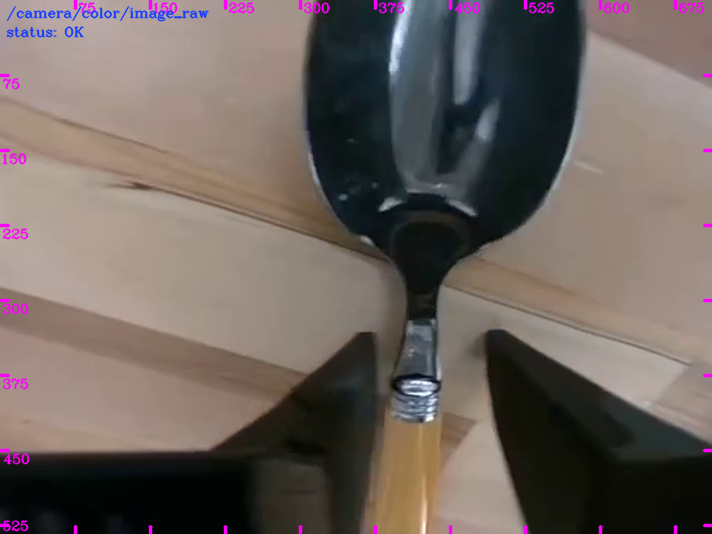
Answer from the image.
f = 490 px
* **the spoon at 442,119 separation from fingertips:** 2.0 in
